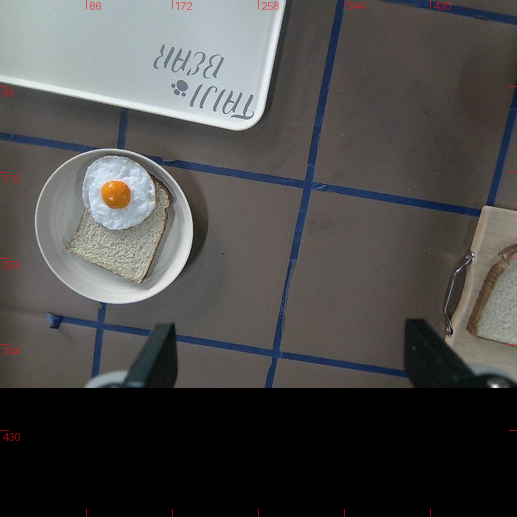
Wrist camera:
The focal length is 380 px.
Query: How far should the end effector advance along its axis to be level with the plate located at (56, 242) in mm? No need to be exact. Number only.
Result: 319
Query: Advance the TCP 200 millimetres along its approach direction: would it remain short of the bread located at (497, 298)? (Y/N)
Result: Y
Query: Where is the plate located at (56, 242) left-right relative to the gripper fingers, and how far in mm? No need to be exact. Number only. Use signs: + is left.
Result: +274
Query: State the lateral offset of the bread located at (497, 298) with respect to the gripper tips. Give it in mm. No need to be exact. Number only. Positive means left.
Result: -287
